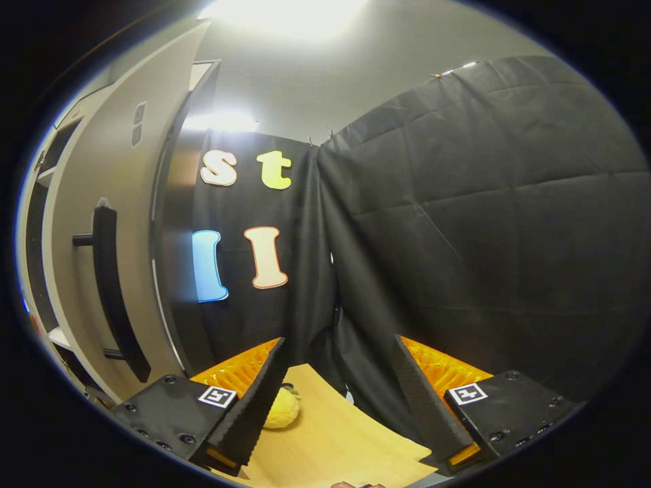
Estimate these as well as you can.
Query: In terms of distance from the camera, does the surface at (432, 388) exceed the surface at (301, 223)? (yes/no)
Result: no
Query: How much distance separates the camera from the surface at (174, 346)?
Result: 244 millimeters or so.
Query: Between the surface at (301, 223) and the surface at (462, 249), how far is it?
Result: Roughly 768 millimeters in a straight line.
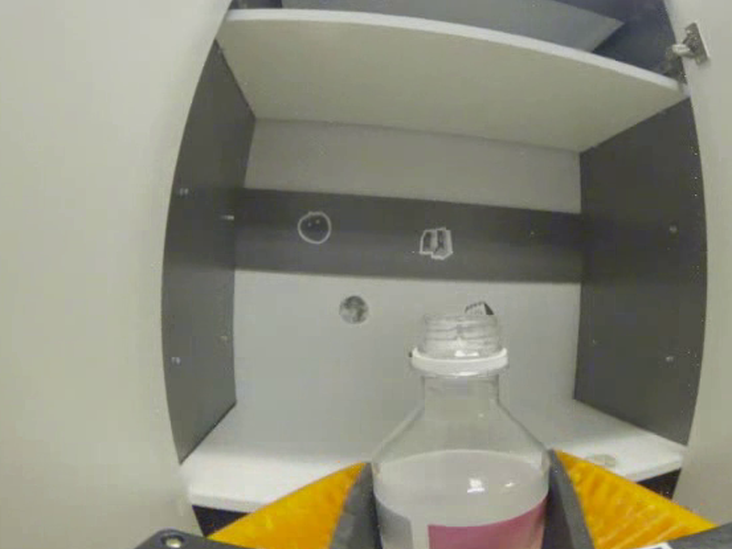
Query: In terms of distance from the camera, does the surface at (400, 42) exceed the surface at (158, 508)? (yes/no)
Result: yes
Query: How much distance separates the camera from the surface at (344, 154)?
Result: 567 millimeters or so.
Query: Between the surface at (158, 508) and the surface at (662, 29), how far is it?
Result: Roughly 767 millimeters in a straight line.
